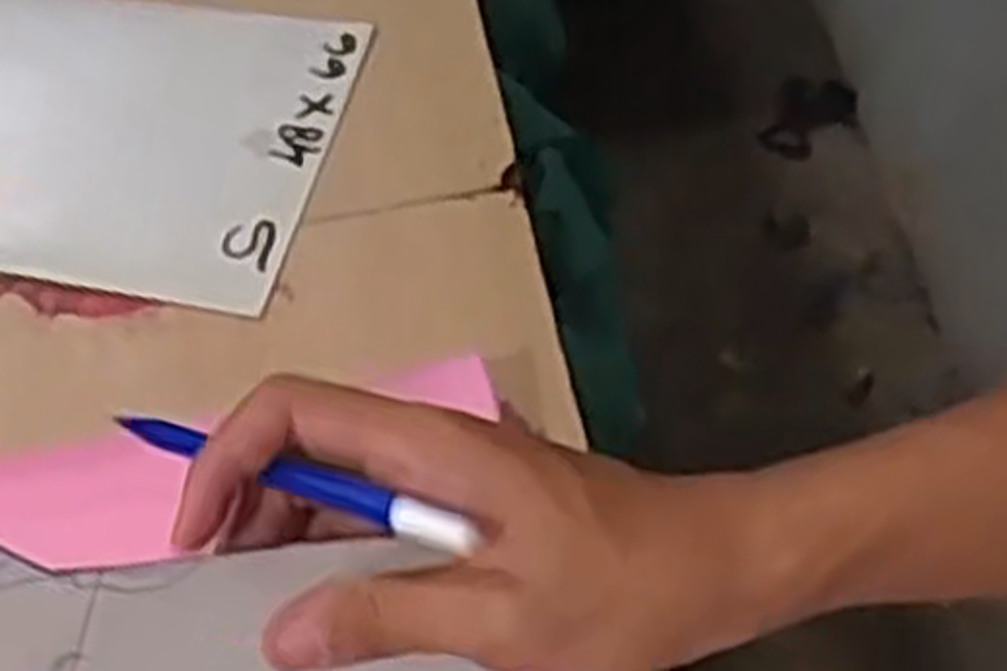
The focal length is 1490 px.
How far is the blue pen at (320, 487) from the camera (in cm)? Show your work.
Edges: (120, 416), (477, 547)
Physical size across the view ≈ 10.6 cm
Apparent size = √((477 − 120)² + (547 − 416)²) = 380 px
Distance from the camera = focal length × physical size / apparent size = 1490 × 10.6 / 380 = 41.6 cm
